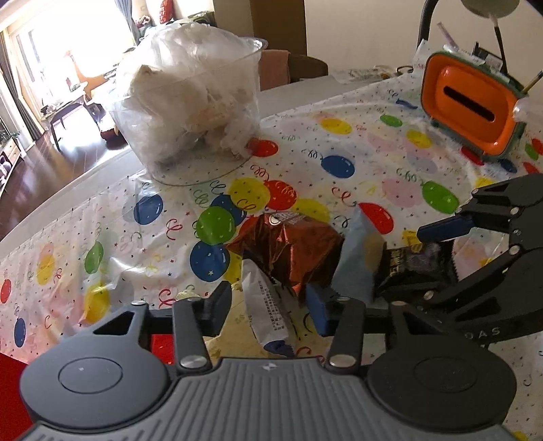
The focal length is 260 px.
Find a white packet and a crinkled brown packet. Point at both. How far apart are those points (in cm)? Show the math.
White packet: at (268, 326), depth ≈ 14.6 cm
Crinkled brown packet: at (297, 248), depth ≈ 17.7 cm
Difference in the image plane ≈ 4.9 cm
Depth difference = 17.7 - 14.6 = 3.1 cm
Total distance = √(difference in the image plane² + depth difference²) = √(4.9² + 3.1²) = 5.8 cm
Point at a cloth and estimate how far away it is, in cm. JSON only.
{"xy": [274, 74], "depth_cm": 60.7}
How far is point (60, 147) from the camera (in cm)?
229.0
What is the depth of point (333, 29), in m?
0.73
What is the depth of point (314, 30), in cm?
81.1
